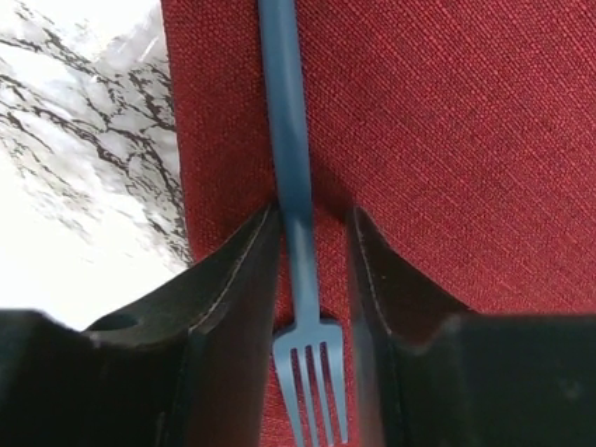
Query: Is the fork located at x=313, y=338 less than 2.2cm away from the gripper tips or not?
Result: nope
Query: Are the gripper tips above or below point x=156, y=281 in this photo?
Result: above
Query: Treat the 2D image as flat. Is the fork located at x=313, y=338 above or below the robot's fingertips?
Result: below
